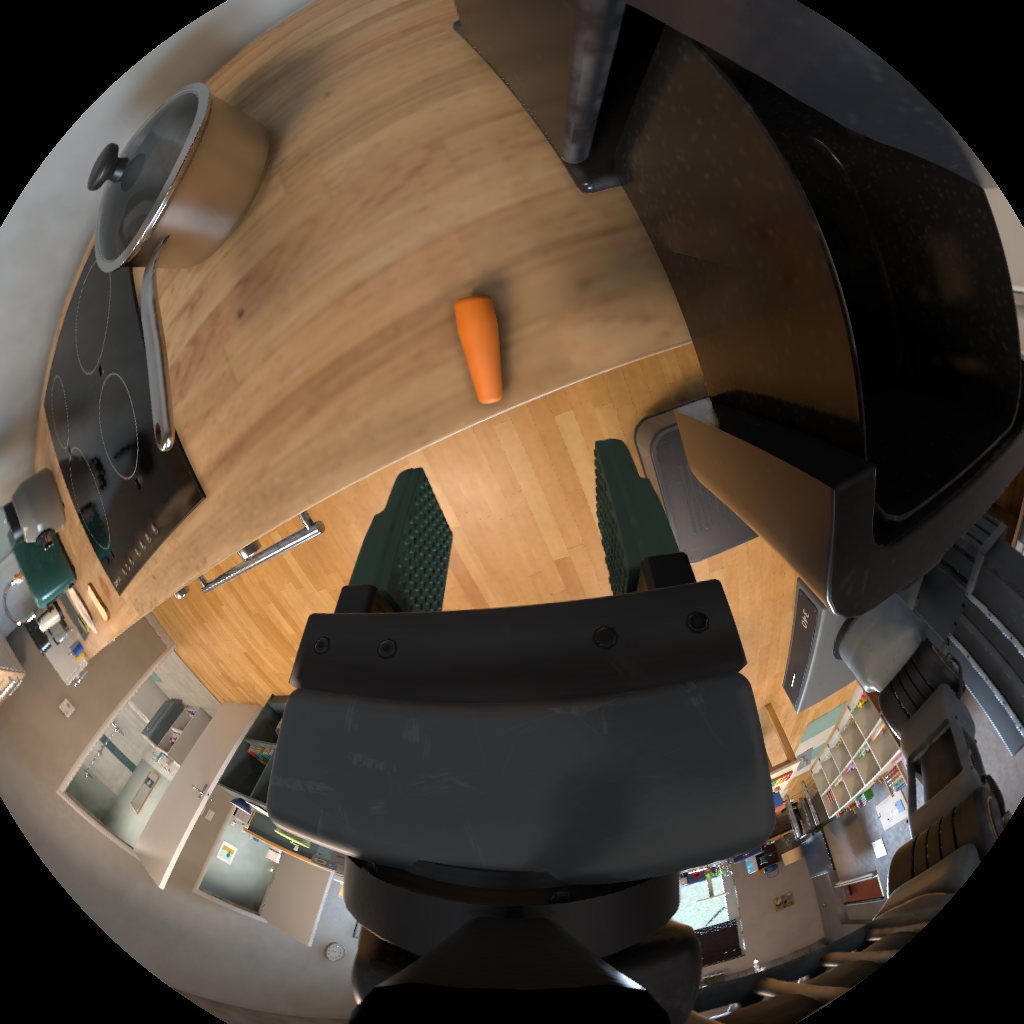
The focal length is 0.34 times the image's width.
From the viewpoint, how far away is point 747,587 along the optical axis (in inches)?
52.31

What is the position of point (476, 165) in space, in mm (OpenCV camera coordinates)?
(-24, -238, 158)

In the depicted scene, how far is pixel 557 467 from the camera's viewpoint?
1183 millimetres

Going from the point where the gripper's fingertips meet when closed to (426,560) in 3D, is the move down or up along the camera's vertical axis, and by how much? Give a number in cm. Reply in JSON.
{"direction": "down", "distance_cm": 2.3}

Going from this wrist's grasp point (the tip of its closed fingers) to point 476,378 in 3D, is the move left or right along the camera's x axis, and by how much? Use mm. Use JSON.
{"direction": "left", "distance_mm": 23}

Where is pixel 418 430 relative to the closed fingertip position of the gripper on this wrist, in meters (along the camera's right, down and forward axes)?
(-0.068, -0.051, 0.111)

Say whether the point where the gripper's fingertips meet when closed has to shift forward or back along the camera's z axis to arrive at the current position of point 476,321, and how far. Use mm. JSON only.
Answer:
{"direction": "forward", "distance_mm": 55}

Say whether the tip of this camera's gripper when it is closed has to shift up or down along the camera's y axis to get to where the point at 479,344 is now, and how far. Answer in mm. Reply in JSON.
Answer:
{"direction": "up", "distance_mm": 93}

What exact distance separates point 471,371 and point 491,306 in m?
0.043

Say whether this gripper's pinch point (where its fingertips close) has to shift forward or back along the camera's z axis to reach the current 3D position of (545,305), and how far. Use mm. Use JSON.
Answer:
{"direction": "forward", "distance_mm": 70}

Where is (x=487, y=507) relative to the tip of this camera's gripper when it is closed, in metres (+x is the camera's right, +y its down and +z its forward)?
(-0.089, -0.009, 1.131)

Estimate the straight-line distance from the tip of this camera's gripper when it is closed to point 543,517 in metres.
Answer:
1.137

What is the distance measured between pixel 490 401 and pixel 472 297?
67 millimetres

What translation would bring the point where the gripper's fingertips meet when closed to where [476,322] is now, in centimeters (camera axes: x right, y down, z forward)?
(-2.2, -10.5, 5.6)

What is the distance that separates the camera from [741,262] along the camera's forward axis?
0.090 metres

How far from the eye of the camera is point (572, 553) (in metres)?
1.314

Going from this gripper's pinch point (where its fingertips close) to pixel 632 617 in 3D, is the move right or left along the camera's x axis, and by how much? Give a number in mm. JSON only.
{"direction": "right", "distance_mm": 21}

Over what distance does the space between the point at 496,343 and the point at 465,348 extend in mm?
19

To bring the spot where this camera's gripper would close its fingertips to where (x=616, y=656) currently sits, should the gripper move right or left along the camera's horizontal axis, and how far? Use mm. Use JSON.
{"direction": "right", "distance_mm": 17}

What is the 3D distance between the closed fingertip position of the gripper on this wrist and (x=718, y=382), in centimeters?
13.4
